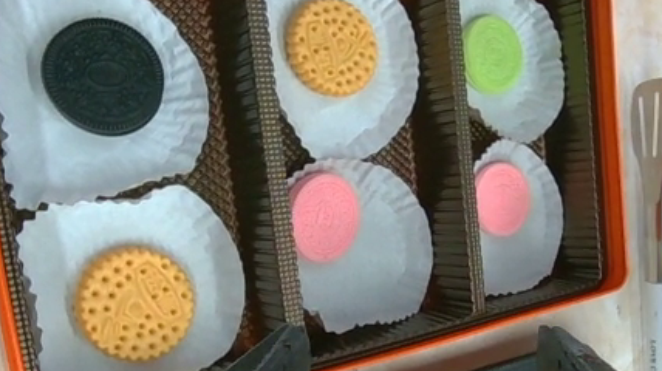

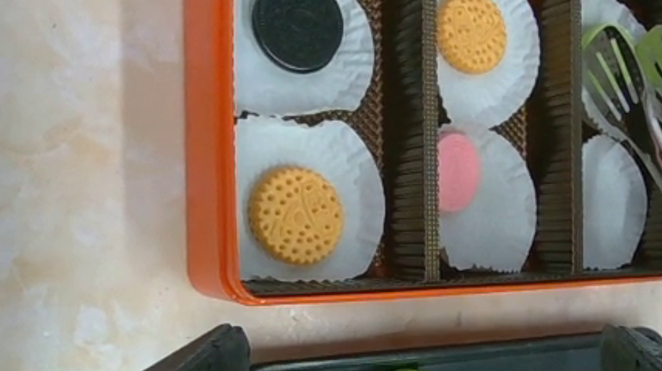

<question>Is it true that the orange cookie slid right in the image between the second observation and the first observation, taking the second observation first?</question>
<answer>no</answer>
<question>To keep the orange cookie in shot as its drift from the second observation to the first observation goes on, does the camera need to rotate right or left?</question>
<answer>left</answer>
